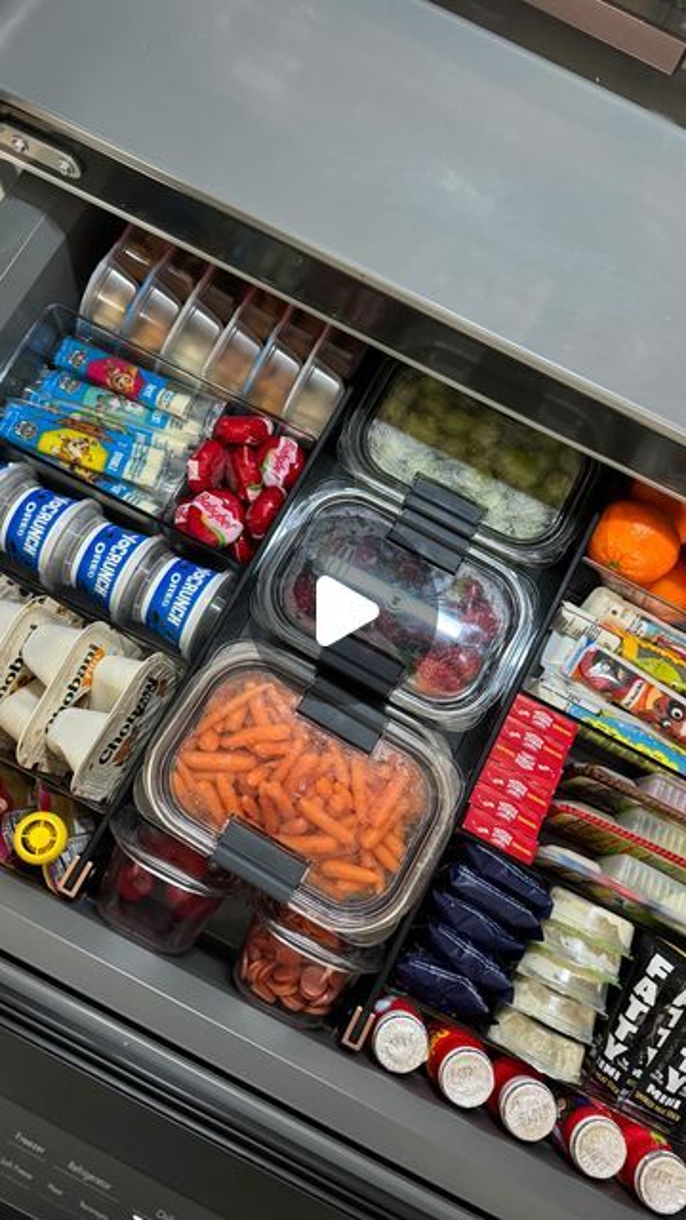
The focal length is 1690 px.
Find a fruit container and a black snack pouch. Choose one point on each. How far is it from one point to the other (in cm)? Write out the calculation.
Fruit container: pixel (302, 792), depth ≈ 114.6 cm
Black snack pouch: pixel (441, 988), depth ≈ 117.8 cm
Offset across the image ≈ 17.0 cm
Depth offset = 117.8 − 114.6 = 3.2 cm
Straight-line distance = √(offset across the image² + depth offset²) = √(17.0² + 3.2²) = 17.3 cm
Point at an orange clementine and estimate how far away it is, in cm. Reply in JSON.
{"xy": [635, 542], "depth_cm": 122.2}
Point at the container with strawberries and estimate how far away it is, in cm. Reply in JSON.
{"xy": [410, 599], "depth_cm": 121.1}
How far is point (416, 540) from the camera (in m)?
1.215
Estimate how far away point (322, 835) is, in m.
1.142
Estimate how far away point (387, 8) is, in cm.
104.9
